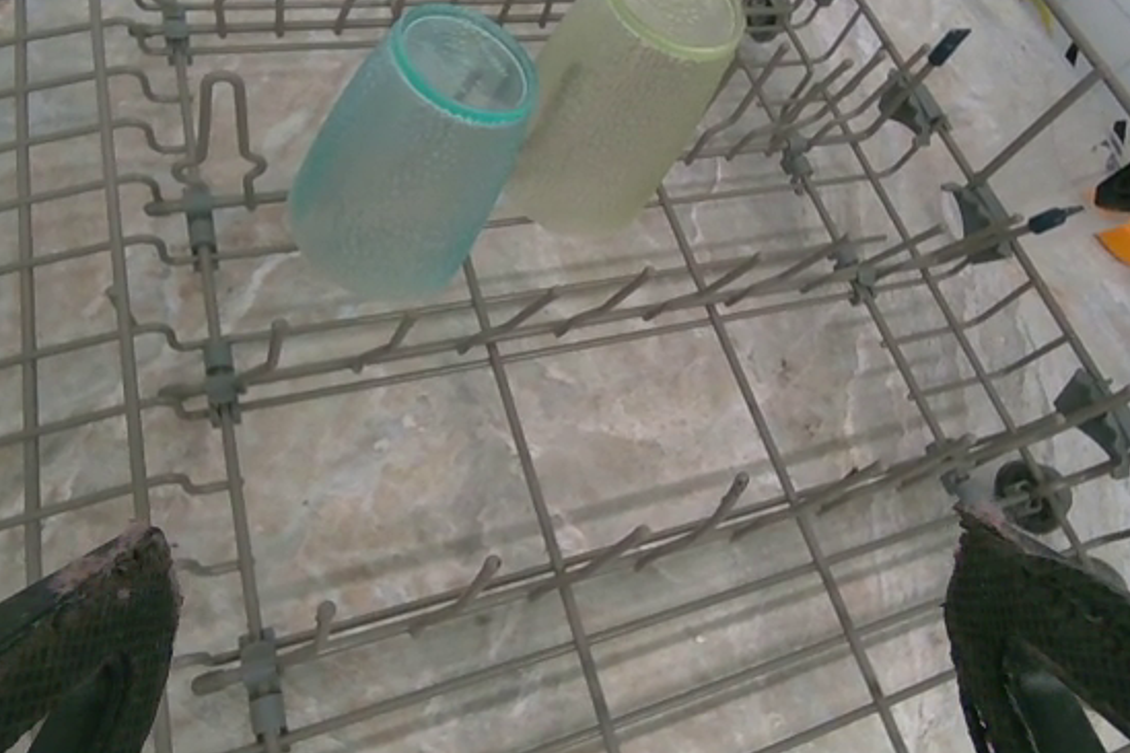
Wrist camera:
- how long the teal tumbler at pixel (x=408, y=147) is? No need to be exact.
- 115 millimeters.
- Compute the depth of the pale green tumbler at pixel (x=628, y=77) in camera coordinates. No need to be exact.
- 294 millimeters.
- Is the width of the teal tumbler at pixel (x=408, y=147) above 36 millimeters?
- Yep.
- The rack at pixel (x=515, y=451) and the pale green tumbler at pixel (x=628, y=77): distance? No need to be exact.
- 169 millimeters.
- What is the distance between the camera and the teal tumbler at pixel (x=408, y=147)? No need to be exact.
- 269 millimeters.
